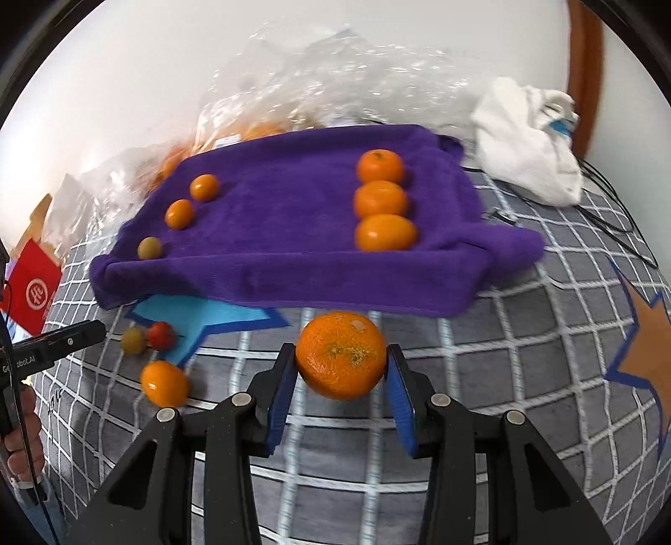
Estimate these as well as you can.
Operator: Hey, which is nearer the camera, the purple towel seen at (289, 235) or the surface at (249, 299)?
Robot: surface at (249, 299)
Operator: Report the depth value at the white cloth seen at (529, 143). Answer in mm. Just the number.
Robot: 166
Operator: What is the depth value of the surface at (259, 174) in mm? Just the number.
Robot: 280
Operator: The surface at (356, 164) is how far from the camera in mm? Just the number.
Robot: 260
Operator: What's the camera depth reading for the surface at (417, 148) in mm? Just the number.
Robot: 231
